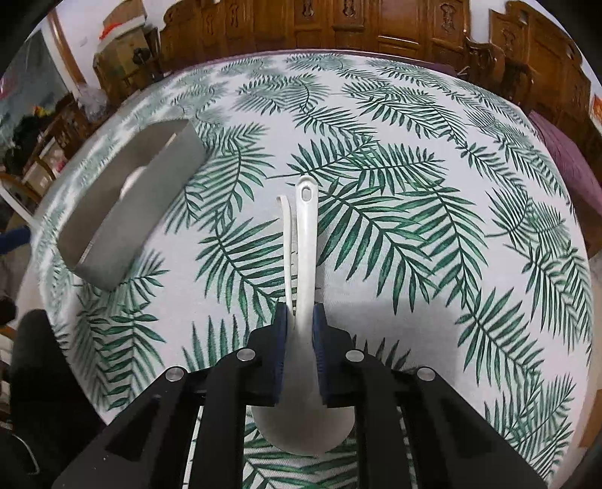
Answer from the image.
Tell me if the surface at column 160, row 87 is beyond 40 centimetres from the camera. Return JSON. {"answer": true}
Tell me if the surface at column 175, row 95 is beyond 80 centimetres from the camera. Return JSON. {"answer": false}
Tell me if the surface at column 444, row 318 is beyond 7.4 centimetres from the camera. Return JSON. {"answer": true}
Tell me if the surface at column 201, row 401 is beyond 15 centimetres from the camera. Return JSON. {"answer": false}
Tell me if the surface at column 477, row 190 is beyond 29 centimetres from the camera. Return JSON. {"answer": false}
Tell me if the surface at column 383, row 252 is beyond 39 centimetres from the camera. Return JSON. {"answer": false}
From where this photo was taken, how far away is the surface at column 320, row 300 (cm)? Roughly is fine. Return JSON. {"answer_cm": 15}
